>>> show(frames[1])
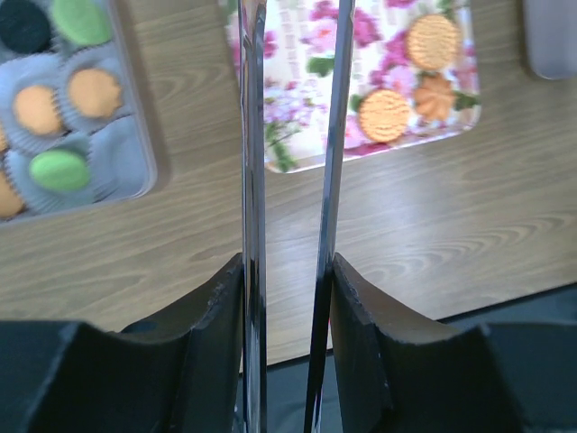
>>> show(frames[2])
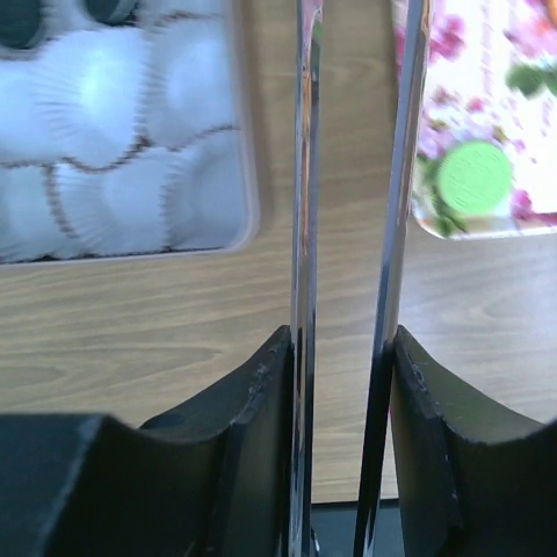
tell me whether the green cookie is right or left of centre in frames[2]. right
